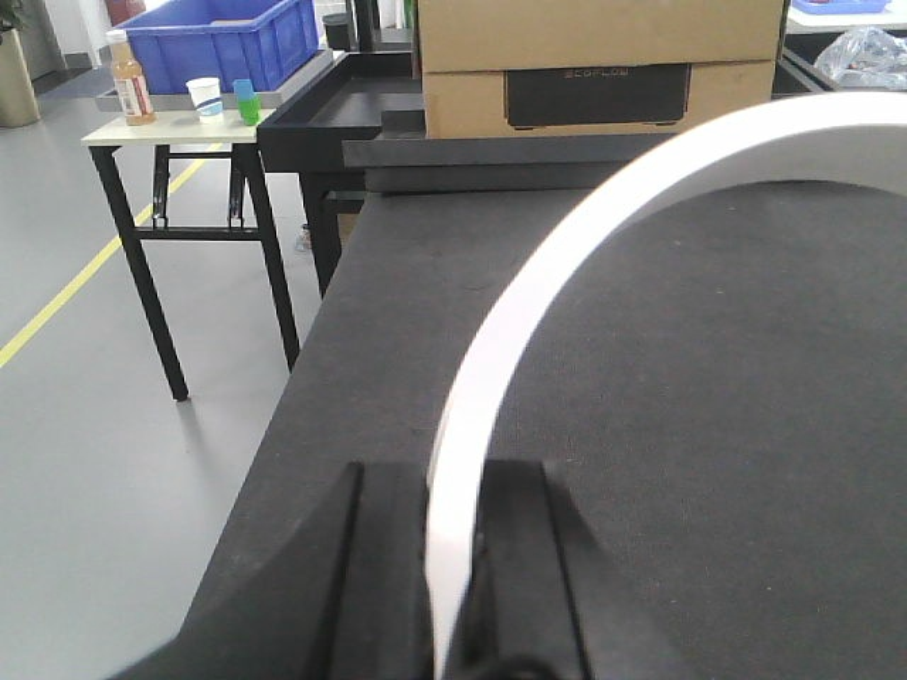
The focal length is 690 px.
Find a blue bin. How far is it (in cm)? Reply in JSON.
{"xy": [228, 37], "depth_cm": 150.3}
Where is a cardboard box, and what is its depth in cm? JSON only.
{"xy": [594, 63], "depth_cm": 92.1}
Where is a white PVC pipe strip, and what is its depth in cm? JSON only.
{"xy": [569, 240], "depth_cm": 10.9}
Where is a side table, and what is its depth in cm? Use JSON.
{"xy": [141, 129], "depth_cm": 149.9}
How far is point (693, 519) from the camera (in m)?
0.486
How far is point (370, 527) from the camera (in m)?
0.088
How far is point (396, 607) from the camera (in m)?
0.075
